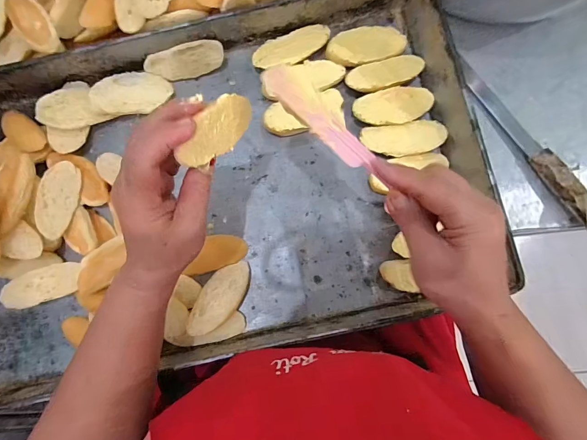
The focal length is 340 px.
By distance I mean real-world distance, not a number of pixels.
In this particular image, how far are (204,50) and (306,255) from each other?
0.273m

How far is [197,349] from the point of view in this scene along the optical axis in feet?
1.185

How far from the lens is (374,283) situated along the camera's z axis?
0.411m

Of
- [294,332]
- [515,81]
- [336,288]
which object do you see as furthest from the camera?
[515,81]

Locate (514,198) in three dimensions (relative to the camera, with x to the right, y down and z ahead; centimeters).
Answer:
(26.3, -2.6, 44.0)

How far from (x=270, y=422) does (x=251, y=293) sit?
19.7cm

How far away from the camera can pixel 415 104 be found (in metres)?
0.420

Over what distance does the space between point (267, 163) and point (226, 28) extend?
163 mm

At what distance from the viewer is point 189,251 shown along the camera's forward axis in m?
0.241

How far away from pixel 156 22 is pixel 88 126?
148 mm

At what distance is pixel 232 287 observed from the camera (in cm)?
37.6

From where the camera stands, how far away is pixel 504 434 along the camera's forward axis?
21.4cm

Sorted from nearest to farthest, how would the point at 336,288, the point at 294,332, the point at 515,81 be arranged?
the point at 294,332 → the point at 336,288 → the point at 515,81

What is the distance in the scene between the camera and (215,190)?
407mm

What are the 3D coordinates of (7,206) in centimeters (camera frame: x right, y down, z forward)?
(-31.7, -1.5, 33.8)

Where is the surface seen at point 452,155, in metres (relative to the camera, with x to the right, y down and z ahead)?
(0.181, -0.074, 0.415)

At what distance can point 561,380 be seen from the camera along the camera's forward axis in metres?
0.266

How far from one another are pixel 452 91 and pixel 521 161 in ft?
0.434

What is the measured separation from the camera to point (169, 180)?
265 millimetres

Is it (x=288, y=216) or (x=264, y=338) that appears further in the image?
(x=288, y=216)

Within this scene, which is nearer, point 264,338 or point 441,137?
point 264,338

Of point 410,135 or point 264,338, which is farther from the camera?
point 410,135

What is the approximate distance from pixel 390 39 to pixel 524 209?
261 mm
